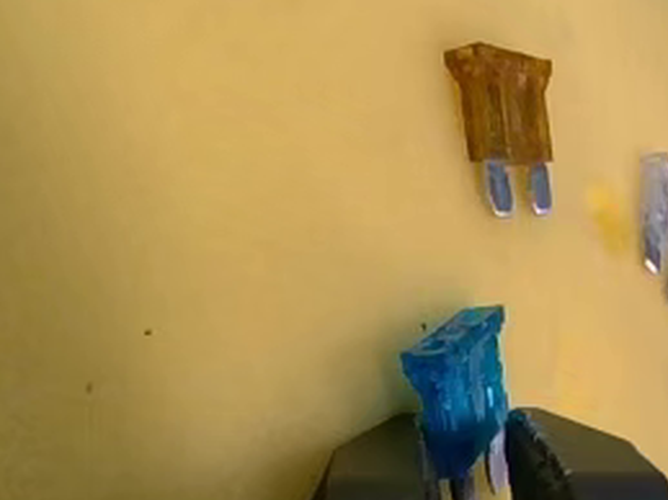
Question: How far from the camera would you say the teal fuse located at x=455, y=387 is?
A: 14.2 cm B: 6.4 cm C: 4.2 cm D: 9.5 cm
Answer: D

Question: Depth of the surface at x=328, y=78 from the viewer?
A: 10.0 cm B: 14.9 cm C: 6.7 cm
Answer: A

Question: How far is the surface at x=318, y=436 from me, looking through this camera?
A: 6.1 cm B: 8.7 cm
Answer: B

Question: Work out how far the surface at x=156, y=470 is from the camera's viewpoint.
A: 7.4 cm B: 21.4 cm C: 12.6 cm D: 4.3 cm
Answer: A

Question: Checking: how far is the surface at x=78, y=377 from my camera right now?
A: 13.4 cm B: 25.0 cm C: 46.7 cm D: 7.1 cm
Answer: D

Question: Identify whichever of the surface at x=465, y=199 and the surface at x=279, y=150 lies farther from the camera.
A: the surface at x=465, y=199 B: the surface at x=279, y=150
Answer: A

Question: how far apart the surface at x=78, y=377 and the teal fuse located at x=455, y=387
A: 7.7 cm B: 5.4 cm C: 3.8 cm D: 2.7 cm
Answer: C

